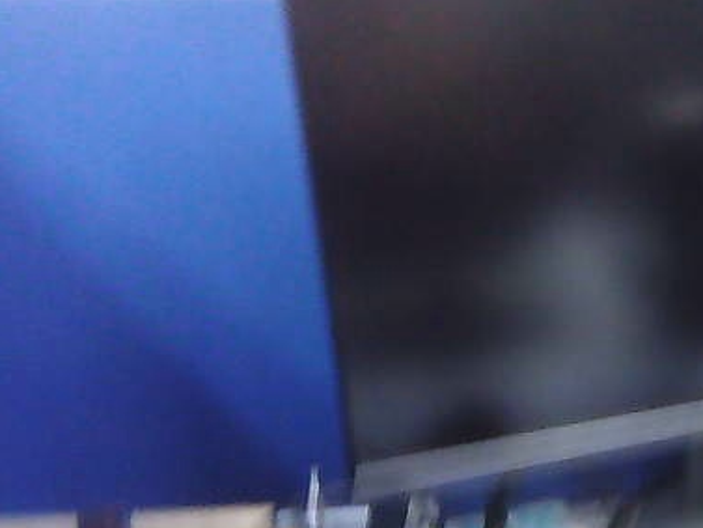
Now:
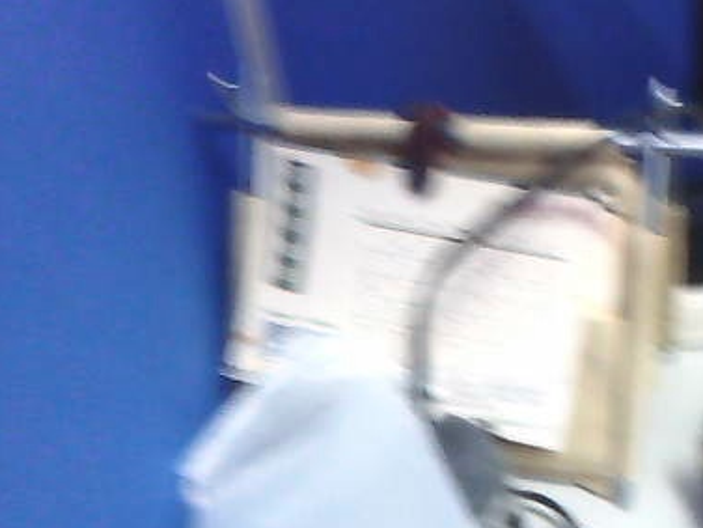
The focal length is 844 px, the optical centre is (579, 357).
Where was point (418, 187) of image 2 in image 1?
out of view
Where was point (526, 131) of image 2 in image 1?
[196, 523]
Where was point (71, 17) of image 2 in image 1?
out of view
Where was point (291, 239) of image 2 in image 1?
out of view
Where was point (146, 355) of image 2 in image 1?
out of view
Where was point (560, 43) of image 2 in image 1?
[238, 397]
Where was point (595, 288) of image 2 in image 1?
out of view
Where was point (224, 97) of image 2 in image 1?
out of view
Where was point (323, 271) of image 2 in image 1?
out of view
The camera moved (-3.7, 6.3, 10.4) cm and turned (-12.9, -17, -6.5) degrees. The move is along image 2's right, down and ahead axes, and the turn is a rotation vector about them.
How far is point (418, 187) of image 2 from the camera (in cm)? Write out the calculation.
Same point in image 1: out of view, so can't triangulate
Depth ≈ 37.3 cm
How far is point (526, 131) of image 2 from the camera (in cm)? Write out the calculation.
Same point in image 1: (196, 523)
Lens distortion: small
Corrected for the turn = (196, 523) rotated by (12.9, 17, 6.5) degrees = (468, 298)
Disparity in y = 298 - 131 = 167 px
Pixels from centre = 298 - 357 = -59 px
Depth = (focal length * move down - pixels from centre * move ahead) / disparity = (844 * 6.3 - (-59) * 10.4) / 167 = (5317.2 - (-613.6)) / 167 = 5930.8 / 167 = 35.5 cm
